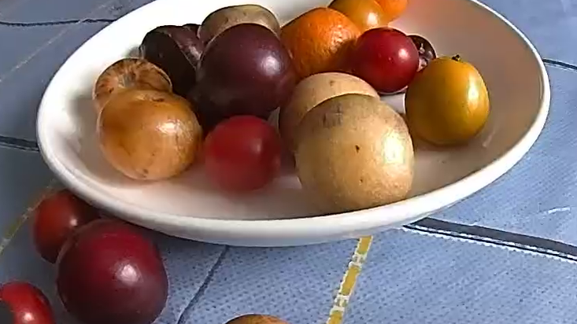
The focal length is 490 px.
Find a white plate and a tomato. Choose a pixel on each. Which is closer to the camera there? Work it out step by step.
White plate: at (487, 45), depth ≈ 23.4 cm
Tomato: at (242, 148), depth ≈ 18.3 cm
Depths: 18.3 < 23.4
Closer to the camera: tomato
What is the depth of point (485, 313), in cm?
15.6
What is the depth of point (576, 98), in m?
0.232
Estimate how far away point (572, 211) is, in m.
0.178
